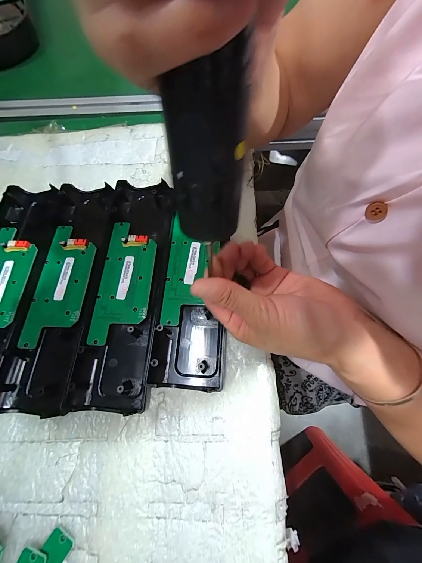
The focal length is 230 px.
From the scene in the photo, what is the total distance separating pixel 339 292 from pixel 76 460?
257 millimetres

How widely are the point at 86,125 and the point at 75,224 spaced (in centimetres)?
19.8

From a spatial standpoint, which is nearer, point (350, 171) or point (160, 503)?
point (350, 171)

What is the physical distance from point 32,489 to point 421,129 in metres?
0.369

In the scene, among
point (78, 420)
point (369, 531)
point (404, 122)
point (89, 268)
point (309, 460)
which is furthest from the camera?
point (309, 460)

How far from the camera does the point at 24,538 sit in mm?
181

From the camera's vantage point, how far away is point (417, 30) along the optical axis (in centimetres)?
11.9

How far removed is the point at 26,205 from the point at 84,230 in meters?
0.093

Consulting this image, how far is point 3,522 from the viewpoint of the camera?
18.6 centimetres

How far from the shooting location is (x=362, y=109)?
0.148m

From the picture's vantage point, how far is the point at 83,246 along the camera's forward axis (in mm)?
258

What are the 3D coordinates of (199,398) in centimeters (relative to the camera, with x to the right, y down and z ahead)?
(-1.1, 10.6, 20.9)

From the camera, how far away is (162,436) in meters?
0.203

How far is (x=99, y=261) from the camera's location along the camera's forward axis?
25.4 centimetres

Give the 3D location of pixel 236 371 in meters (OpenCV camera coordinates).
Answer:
(0.024, 0.085, 0.217)

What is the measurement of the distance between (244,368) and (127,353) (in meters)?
0.114

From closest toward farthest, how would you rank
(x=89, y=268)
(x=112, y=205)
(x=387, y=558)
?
(x=89, y=268), (x=112, y=205), (x=387, y=558)

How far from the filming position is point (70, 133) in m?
0.341

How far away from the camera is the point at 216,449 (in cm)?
19.5

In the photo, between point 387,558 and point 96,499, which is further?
point 387,558

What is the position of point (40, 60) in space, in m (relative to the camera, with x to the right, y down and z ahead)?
(-0.331, -0.428, 0.443)

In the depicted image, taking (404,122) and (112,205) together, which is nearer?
(404,122)

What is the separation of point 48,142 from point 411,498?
1.035 metres
